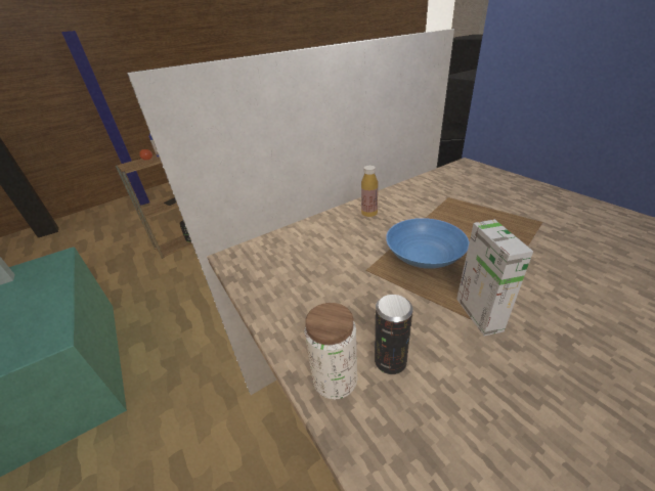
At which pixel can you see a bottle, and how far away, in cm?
(369,192), 89.1 cm

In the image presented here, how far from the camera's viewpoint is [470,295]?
594 mm

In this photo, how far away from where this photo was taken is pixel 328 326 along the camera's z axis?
433 millimetres

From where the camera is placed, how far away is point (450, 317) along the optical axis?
615 mm

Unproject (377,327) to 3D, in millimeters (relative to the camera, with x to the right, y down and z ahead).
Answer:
(74, 122, 484)

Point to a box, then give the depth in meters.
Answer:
(492, 275), 0.516 meters

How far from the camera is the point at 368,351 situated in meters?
0.567

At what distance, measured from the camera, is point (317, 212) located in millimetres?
1151

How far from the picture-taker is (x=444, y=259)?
0.744 metres

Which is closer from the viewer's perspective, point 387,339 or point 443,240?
point 387,339

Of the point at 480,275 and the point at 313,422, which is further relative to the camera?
the point at 480,275

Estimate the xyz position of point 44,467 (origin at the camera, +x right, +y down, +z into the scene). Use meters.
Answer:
(-1.072, 0.843, 1.236)

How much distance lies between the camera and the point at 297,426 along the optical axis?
1.296 m

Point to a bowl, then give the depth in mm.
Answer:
(427, 242), 800 mm

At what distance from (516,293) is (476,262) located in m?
0.076

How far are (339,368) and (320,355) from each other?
38 millimetres

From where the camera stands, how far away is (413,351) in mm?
560

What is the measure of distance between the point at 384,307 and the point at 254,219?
65.9 centimetres

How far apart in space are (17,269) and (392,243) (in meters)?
1.797

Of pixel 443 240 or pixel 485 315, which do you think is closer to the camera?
pixel 485 315

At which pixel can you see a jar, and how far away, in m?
[332, 349], 0.427 m
